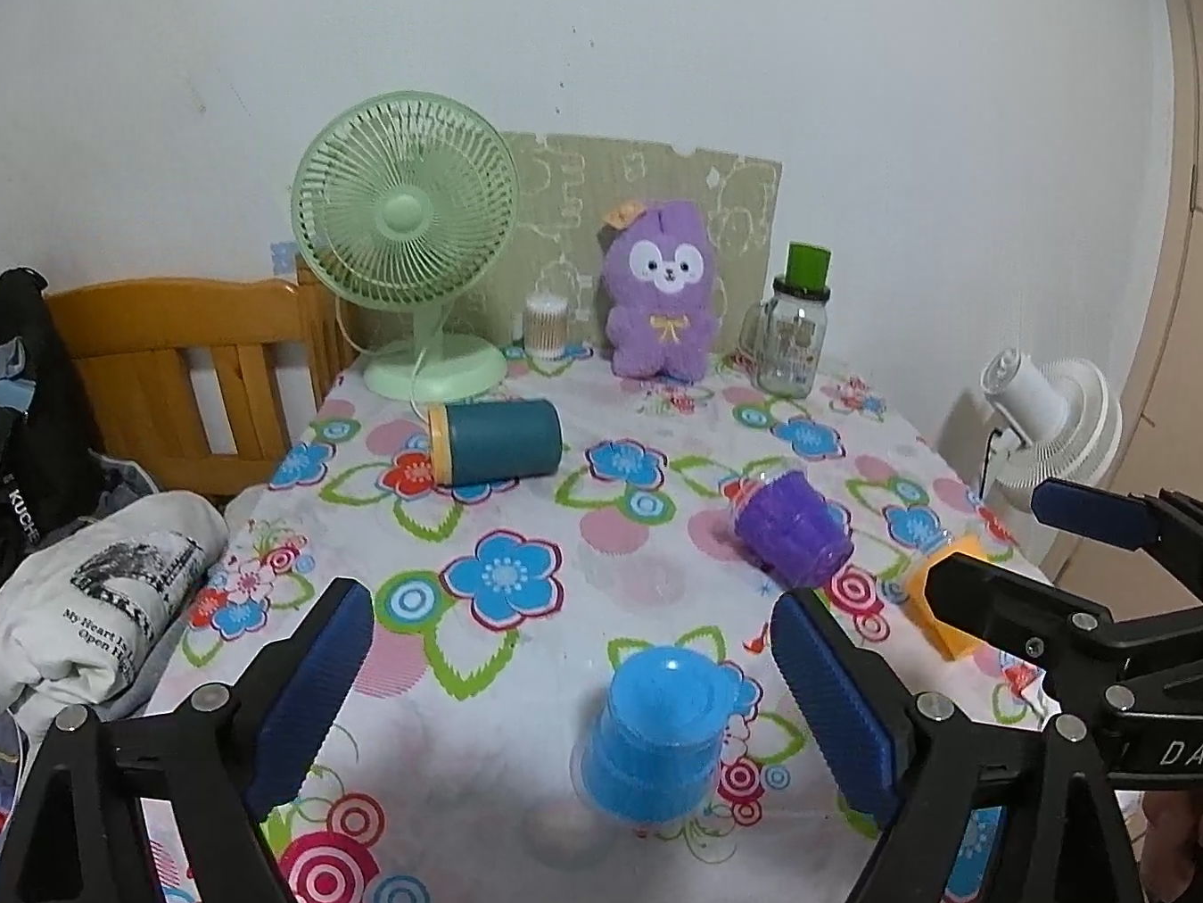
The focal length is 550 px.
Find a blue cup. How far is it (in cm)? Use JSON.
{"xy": [649, 760], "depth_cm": 19.3}
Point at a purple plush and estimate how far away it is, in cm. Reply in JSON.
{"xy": [659, 269], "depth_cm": 62.7}
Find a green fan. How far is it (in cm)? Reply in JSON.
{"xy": [407, 192], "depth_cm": 43.8}
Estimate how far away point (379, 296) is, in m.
0.514
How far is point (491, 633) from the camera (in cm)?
32.9
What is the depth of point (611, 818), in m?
0.224
